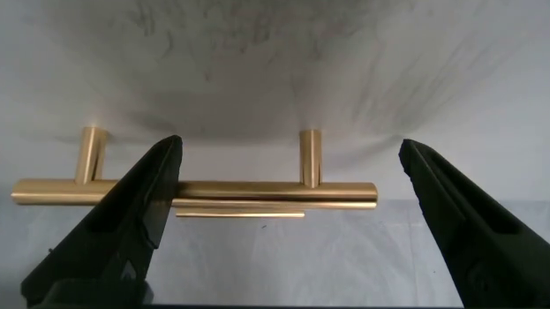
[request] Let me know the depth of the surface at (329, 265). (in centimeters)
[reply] Roughly 49.7 cm.
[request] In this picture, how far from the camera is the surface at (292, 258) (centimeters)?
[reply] Roughly 49.7 cm from the viewpoint.
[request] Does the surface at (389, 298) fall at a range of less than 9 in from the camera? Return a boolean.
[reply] False
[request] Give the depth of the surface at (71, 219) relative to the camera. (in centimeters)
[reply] I'd say 50.0 cm.
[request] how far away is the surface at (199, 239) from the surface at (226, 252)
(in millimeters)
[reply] About 51 mm.
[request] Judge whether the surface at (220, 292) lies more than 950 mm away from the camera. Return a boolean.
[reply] False
